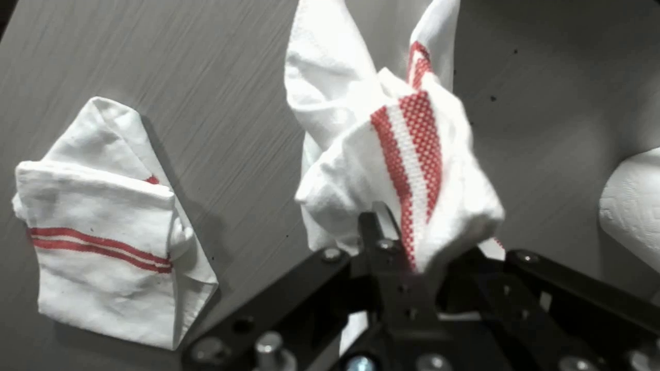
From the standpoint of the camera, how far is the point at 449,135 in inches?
5.15

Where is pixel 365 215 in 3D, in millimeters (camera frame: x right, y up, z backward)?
(14, -12, -154)

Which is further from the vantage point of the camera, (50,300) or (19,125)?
(50,300)

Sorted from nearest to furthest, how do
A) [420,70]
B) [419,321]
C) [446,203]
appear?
[419,321] → [446,203] → [420,70]

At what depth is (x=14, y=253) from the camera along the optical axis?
0.400 metres

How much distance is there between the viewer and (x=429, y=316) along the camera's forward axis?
8.7 centimetres

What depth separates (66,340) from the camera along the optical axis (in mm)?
458

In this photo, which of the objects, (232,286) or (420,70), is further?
(232,286)

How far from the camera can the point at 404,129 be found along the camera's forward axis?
0.132 meters

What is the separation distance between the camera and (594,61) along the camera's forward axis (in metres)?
0.329

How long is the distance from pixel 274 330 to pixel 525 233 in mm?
384

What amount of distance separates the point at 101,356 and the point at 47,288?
5.09 inches

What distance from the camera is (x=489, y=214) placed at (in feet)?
0.387

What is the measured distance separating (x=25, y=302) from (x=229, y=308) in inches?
8.97

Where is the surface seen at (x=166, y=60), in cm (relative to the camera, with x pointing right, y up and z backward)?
(-13.8, 10.7, -31.9)

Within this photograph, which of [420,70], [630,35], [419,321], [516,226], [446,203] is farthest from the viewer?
[516,226]

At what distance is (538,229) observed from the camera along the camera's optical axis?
400 mm

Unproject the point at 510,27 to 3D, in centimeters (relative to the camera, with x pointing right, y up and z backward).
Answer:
(15.0, 13.3, -31.5)

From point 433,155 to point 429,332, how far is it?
66 millimetres

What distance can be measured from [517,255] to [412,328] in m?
0.060

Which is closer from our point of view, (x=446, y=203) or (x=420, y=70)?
(x=446, y=203)

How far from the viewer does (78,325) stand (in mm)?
417

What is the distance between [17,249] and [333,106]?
419 millimetres
